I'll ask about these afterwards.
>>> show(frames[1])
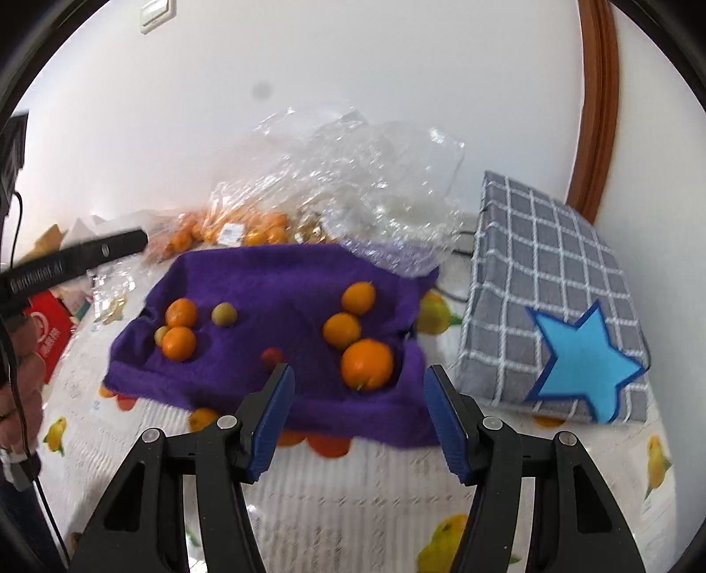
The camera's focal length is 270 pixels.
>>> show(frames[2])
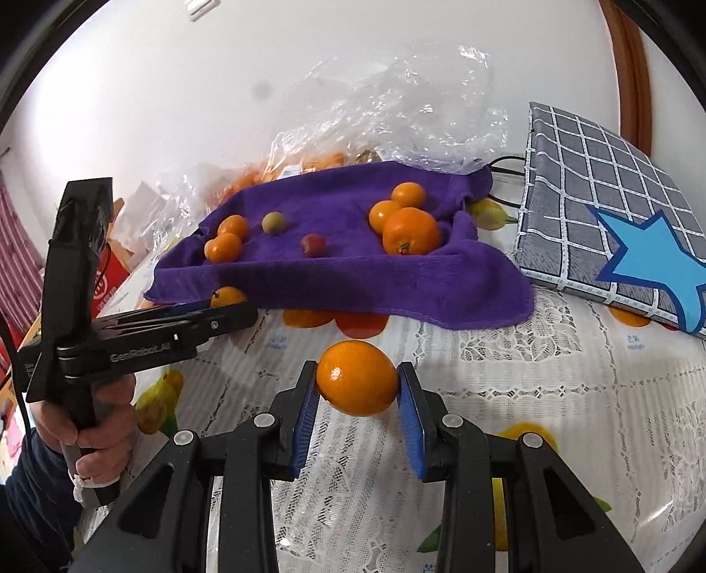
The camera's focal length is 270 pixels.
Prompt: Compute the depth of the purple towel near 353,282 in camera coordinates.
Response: 175 millimeters

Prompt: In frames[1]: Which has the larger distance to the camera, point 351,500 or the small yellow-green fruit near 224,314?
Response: the small yellow-green fruit near 224,314

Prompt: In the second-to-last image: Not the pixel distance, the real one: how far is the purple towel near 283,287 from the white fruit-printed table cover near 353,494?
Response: 244 millimeters

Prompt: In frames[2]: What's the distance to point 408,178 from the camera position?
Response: 290 millimeters

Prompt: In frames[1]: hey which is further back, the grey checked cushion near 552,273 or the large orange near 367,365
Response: the grey checked cushion

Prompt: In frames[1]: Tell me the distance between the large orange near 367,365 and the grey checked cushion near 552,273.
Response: 248 millimeters

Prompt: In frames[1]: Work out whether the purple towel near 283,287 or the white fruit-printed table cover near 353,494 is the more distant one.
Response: the purple towel

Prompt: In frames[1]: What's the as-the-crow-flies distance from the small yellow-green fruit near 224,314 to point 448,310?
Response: 250 millimeters

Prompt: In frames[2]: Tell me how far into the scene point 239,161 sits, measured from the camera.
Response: 539 millimeters

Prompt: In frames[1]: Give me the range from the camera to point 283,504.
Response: 159 millimeters

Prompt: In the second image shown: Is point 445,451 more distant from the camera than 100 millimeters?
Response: no

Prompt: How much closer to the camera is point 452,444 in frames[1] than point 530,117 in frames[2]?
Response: 183 millimeters

